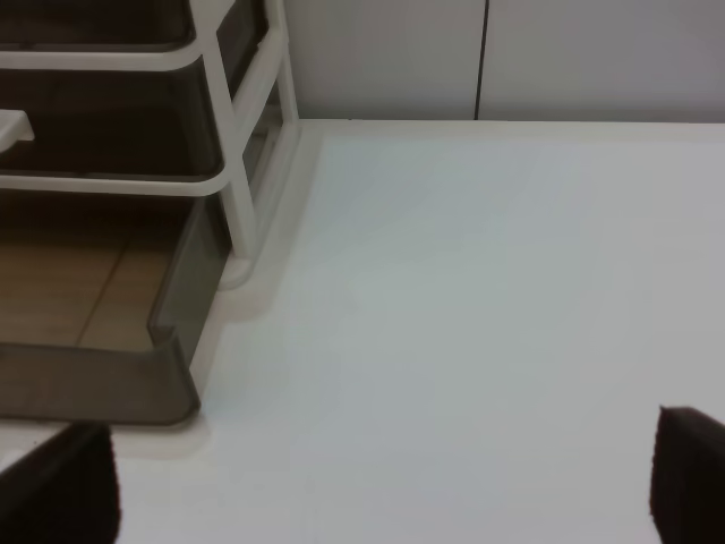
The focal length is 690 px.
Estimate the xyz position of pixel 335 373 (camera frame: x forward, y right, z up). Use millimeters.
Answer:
(446, -19, -65)

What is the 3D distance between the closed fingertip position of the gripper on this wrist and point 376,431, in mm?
305

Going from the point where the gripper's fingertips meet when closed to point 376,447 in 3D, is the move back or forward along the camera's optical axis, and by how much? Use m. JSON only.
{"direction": "forward", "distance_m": 0.291}

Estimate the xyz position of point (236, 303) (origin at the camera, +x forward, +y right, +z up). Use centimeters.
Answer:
(48.4, -9.0, -2.1)

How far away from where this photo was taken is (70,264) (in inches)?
20.06

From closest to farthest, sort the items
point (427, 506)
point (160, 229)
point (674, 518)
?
point (674, 518) → point (427, 506) → point (160, 229)

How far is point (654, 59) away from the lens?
0.603m

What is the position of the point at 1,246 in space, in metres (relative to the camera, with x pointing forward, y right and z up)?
(0.521, -0.272, 0.020)

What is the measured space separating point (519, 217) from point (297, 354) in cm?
21.0

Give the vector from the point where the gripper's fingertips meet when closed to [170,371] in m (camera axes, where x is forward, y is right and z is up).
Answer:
(0.270, -0.112, -0.025)

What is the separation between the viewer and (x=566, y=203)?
552 mm

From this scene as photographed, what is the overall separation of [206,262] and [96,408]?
0.114 metres

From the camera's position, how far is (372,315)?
0.477 meters

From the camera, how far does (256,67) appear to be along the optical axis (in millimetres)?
509

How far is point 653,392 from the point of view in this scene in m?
0.435

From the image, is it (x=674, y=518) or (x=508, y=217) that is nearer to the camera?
(x=674, y=518)

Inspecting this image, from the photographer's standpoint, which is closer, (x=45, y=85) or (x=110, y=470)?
(x=110, y=470)

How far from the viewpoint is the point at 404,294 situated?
0.489 metres

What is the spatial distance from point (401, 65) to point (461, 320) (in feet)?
0.885

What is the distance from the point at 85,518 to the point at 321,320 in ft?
1.235

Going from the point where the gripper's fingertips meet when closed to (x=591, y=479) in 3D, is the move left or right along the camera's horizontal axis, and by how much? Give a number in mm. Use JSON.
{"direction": "right", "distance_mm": 127}

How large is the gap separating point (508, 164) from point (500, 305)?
0.509ft

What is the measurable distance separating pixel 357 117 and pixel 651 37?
0.872 ft

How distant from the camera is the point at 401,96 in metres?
0.649

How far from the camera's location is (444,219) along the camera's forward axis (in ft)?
1.774

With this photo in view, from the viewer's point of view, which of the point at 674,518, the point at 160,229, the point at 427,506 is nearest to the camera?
the point at 674,518
